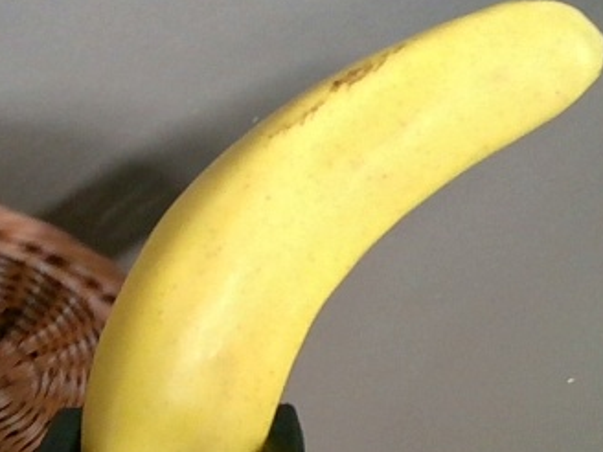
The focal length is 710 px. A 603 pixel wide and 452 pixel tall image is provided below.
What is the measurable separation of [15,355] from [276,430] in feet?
0.69

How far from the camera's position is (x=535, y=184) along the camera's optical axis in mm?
380

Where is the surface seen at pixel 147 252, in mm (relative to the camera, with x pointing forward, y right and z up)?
(139, -30, -5)

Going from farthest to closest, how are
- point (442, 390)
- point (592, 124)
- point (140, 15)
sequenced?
point (442, 390), point (592, 124), point (140, 15)

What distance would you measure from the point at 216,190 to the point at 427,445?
1.047 feet

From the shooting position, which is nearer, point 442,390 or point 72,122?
point 72,122

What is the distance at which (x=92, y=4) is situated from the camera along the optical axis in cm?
29.1

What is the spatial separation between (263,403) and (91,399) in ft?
0.11

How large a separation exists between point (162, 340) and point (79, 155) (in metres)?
0.20

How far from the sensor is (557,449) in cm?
44.4

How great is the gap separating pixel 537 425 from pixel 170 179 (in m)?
0.26

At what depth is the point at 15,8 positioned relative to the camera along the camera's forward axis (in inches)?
11.12

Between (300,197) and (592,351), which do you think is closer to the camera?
(300,197)

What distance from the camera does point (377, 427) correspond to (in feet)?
1.32

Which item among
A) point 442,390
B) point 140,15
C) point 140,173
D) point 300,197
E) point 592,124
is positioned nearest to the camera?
point 300,197

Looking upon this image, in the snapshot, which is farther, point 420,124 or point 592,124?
point 592,124

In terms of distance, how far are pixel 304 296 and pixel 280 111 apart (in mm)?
40

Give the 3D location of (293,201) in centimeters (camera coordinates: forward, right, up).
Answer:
(13.7, -0.2, 0.5)

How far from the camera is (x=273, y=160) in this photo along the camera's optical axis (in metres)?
0.14

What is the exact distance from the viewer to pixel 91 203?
0.32 m

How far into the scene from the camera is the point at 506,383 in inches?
16.46

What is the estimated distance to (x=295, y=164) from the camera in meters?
0.14

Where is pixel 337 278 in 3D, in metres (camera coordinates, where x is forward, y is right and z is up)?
(0.146, 0.007, -0.010)
